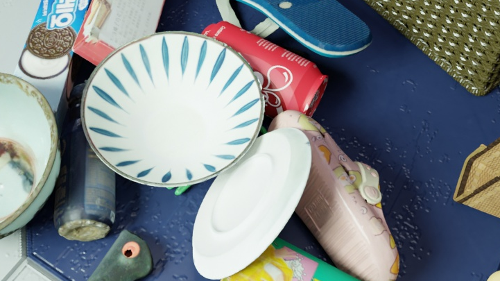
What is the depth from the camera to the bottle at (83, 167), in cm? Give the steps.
Opposite edges: (84, 83), (70, 240)
Real size parallel to the image plane ≈ 15.7 cm
Size in the image = sqrt((84 - 70)^2 + (240 - 83)^2) = 158 px
Focal length ≈ 640 px
Depth = focal length * real size / size in the image = 640 * 15.7 / 158 = 63.6 cm
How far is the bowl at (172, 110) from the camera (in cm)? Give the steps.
Opposite edges: (81, 109), (264, 109)
Real size parallel to the image plane ≈ 18.5 cm
Size in the image = 264 - 81 = 183 px
Depth = focal length * real size / size in the image = 640 * 18.5 / 183 = 64.7 cm
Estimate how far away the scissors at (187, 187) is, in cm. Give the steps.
Opposite edges: (173, 193), (267, 130)
Real size parallel to the image plane ≈ 11.9 cm
Size in the image = sqrt((267 - 173)^2 + (193 - 130)^2) = 113 px
Depth = focal length * real size / size in the image = 640 * 11.9 / 113 = 67.4 cm
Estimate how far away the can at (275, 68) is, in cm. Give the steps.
Opposite edges: (201, 32), (323, 93)
Real size parallel to the image plane ≈ 15.1 cm
Size in the image = sqrt((323 - 201)^2 + (93 - 32)^2) = 136 px
Depth = focal length * real size / size in the image = 640 * 15.1 / 136 = 71.1 cm
